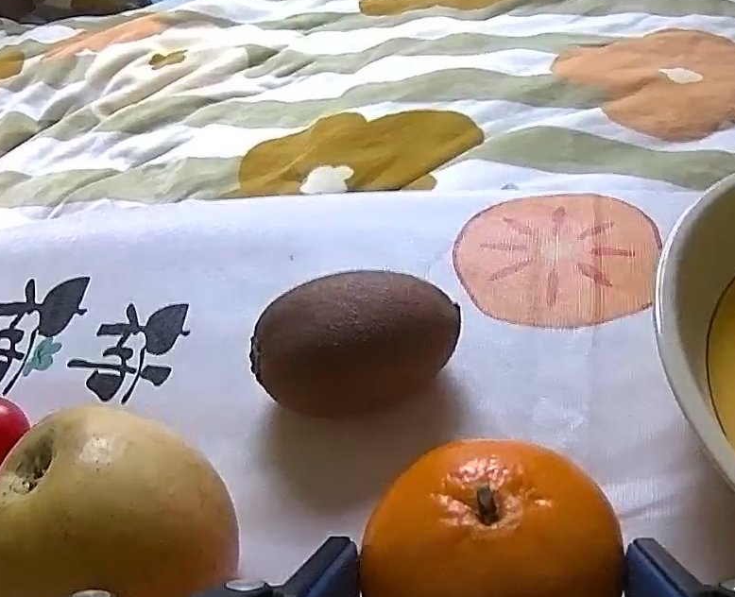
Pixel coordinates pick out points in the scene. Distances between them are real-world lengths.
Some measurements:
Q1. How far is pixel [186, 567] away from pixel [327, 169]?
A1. 22.8 inches.

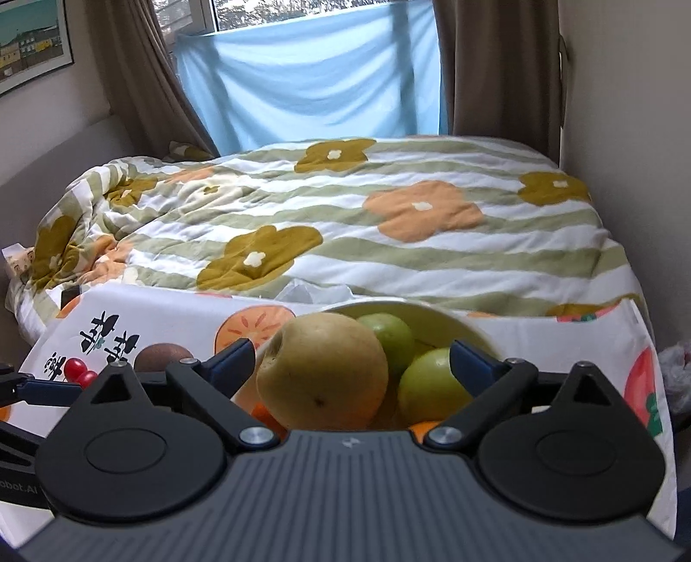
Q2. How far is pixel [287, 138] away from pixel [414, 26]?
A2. 32.7 inches.

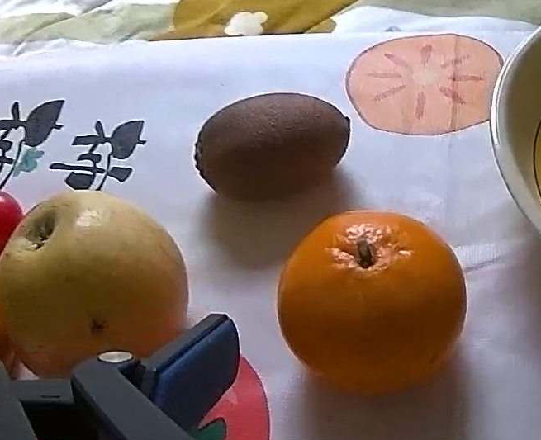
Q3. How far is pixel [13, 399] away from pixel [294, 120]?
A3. 7.5 inches.

